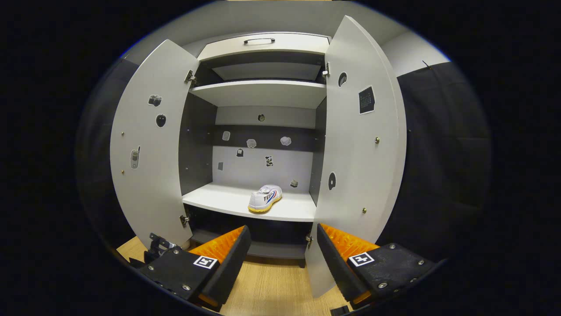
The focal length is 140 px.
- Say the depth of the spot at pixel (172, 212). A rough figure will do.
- Roughly 35 cm from the viewpoint.
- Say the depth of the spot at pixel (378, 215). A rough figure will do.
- Roughly 12 cm from the viewpoint.
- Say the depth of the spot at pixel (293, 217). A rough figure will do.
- Roughly 41 cm from the viewpoint.
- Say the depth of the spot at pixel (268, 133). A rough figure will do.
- Roughly 64 cm from the viewpoint.
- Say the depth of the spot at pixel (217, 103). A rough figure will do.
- Roughly 58 cm from the viewpoint.
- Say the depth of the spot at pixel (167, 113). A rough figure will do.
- Roughly 31 cm from the viewpoint.
